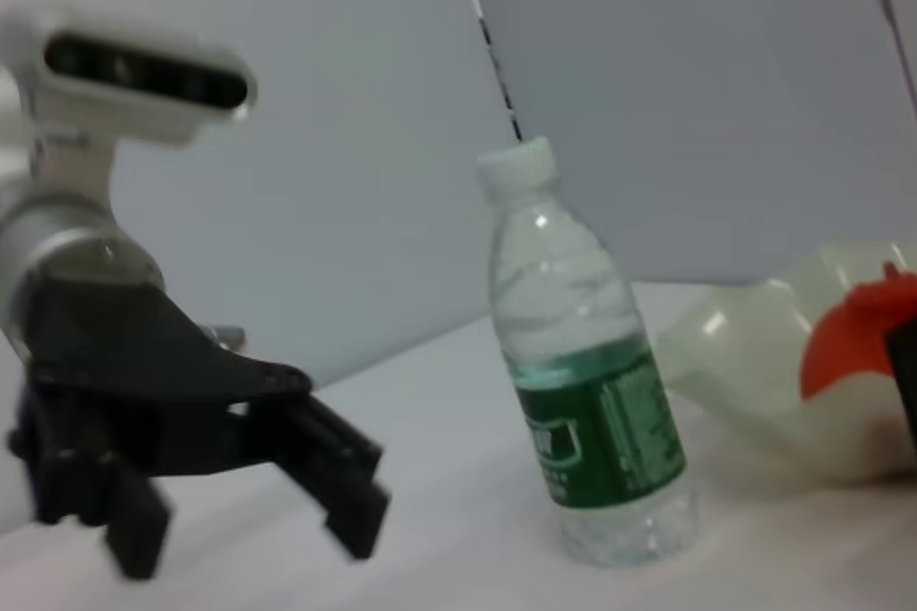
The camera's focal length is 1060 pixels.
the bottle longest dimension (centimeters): 18.0
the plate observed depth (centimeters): 55.3
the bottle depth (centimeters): 43.4
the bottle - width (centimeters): 5.9
